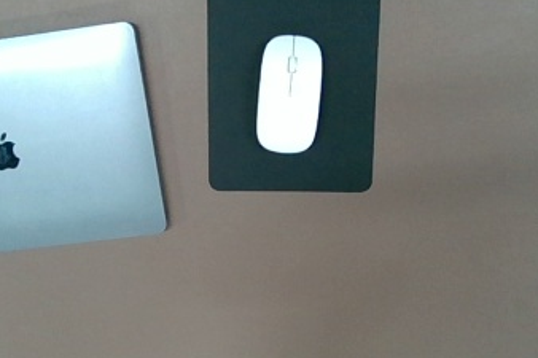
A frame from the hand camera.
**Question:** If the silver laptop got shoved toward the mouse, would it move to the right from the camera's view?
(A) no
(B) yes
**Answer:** (B)

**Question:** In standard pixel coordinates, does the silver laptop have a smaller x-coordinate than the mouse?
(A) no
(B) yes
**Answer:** (B)

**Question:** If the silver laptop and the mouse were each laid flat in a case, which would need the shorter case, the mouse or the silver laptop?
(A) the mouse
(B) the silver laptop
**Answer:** (A)

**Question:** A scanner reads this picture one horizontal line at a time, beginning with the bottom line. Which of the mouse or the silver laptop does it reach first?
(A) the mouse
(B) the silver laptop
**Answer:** (B)

